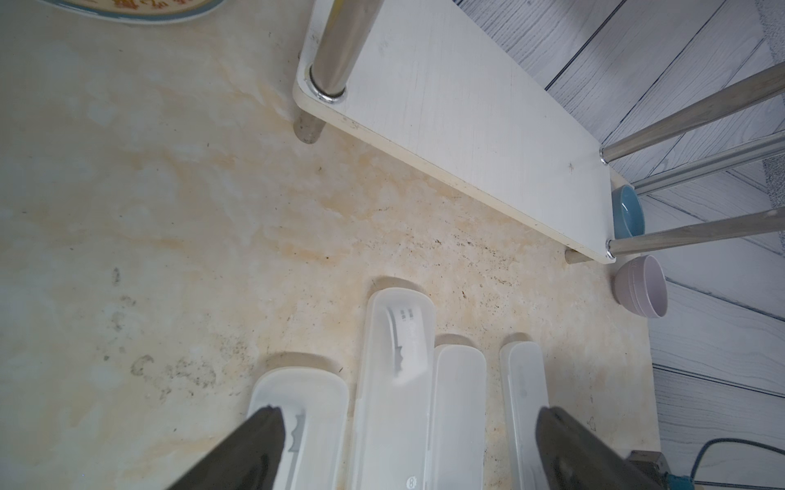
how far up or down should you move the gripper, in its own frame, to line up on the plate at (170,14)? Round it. 15 centimeters up
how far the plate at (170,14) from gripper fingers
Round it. approximately 29 centimeters
